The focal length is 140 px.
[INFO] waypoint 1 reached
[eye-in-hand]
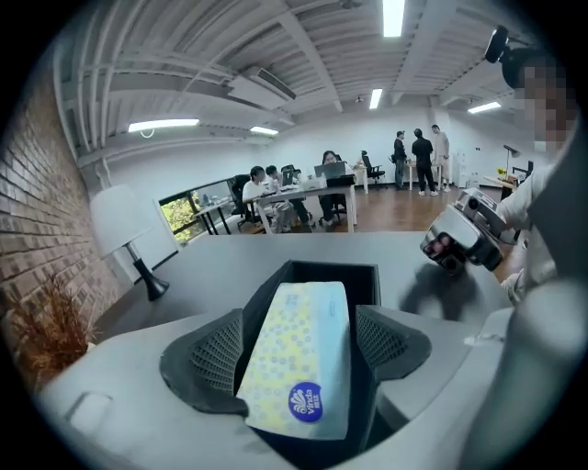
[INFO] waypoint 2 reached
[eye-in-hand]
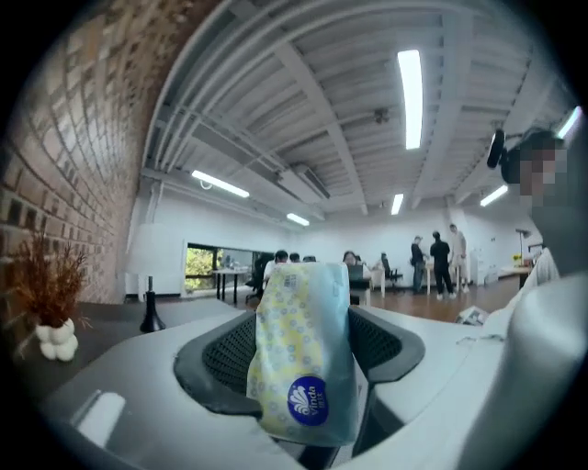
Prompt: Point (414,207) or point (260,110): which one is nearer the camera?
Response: Point (260,110).

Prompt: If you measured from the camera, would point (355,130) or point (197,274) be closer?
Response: Point (355,130).

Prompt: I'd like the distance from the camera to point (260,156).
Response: 2.02 m.

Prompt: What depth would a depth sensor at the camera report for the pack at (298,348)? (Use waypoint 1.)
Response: 0.09 m.

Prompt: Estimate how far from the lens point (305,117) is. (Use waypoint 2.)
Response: 1.60 m.

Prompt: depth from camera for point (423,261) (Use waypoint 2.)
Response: 3.00 m.

